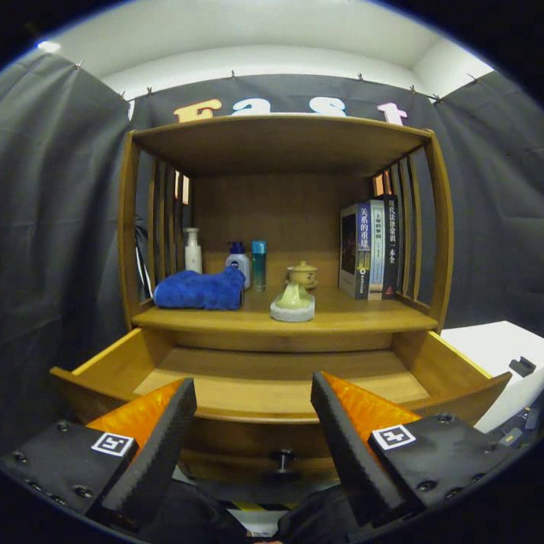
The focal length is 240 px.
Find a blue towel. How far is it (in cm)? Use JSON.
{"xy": [193, 289], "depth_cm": 46.0}
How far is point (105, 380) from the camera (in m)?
0.280
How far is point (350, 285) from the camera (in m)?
0.573
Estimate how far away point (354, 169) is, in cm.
57.8
